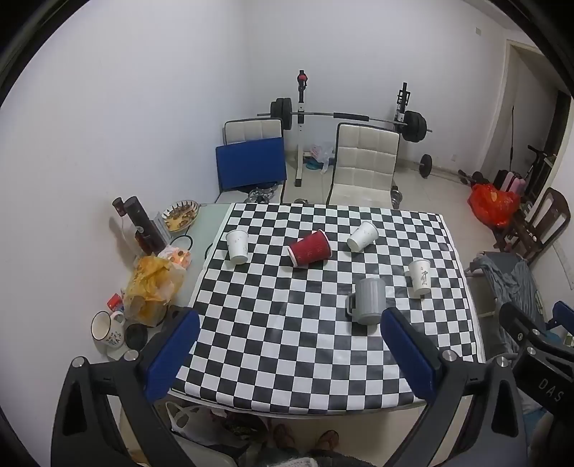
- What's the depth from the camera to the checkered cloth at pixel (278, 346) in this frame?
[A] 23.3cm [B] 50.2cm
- B
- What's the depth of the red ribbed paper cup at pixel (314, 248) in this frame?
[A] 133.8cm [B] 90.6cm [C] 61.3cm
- C
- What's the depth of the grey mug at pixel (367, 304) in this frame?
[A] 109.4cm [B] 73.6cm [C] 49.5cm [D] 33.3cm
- C
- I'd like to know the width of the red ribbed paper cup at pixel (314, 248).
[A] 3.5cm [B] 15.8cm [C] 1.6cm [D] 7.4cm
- D
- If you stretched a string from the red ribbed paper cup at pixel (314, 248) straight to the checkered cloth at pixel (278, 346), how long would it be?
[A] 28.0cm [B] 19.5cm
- A
